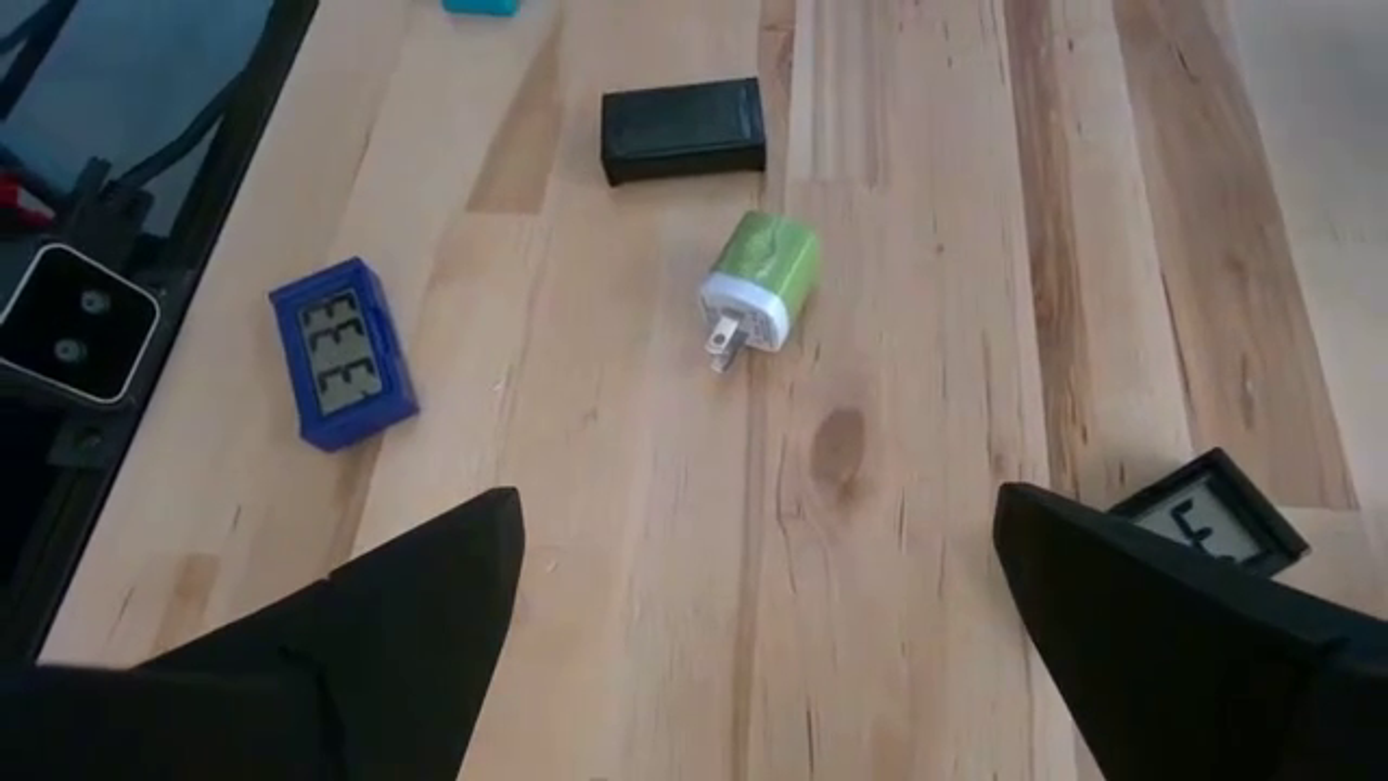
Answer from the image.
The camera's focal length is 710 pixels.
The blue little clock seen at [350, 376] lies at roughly 23.9 centimeters from the camera.
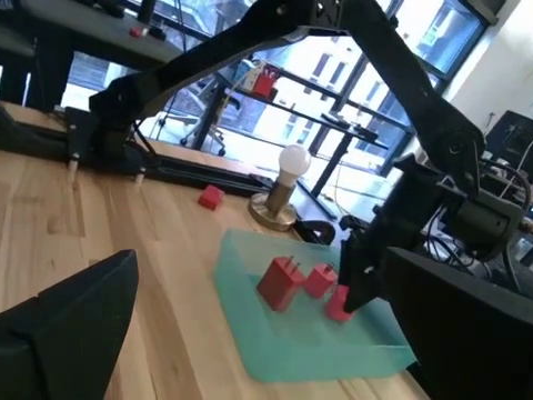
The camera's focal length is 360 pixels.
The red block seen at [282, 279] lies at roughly 47.4 centimeters from the camera.
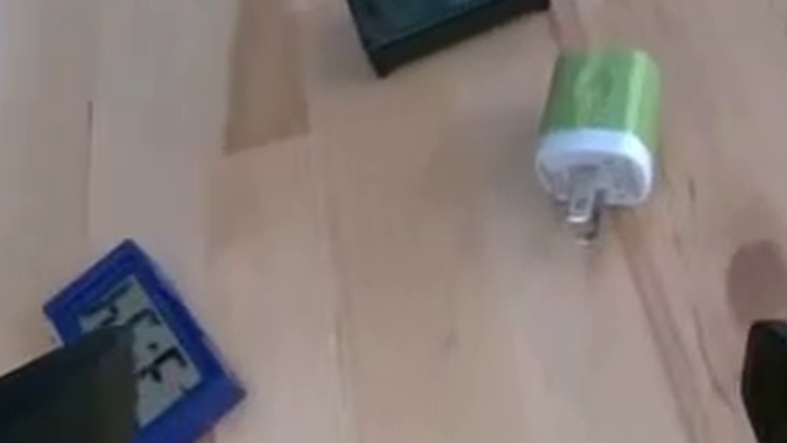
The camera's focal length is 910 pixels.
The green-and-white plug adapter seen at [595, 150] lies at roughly 23.5 centimeters from the camera.
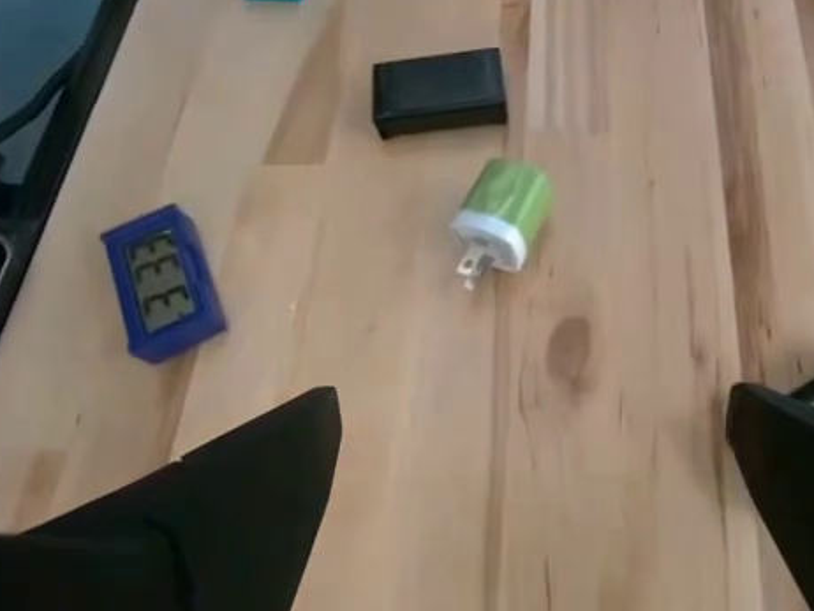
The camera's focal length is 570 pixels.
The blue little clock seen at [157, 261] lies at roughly 24.4 centimeters from the camera.
